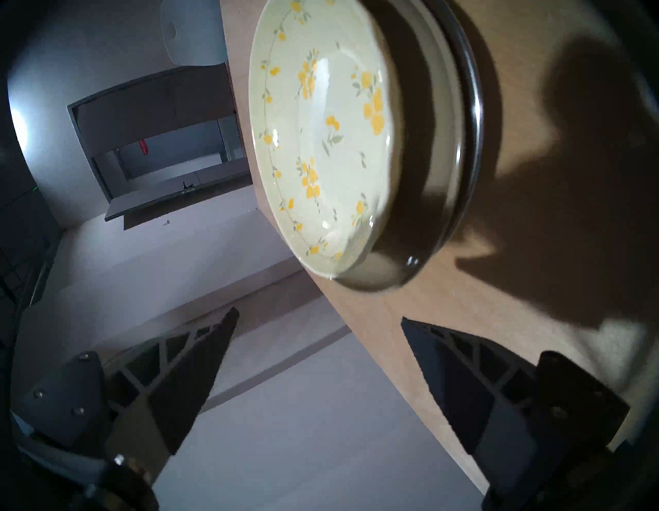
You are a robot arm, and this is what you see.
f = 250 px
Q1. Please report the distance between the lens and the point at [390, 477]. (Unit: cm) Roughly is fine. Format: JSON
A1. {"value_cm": 102}

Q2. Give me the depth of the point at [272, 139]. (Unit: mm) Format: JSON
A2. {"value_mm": 236}

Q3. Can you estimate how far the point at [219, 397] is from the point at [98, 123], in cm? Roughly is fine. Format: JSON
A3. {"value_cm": 356}

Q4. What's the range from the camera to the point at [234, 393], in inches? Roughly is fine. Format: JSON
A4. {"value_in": 55}

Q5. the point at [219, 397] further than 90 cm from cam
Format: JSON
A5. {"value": true}

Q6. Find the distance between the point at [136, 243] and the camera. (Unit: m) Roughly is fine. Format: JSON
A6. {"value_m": 2.58}

